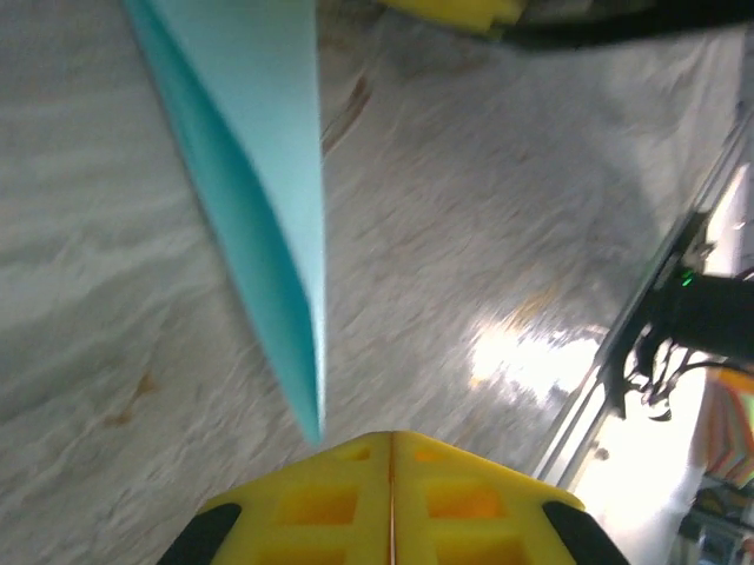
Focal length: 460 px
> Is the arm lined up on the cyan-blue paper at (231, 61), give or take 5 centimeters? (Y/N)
N
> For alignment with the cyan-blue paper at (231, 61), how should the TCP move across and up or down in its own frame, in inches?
1.3 inches left / 2.8 inches up
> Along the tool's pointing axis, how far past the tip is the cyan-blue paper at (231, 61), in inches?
1.3 inches
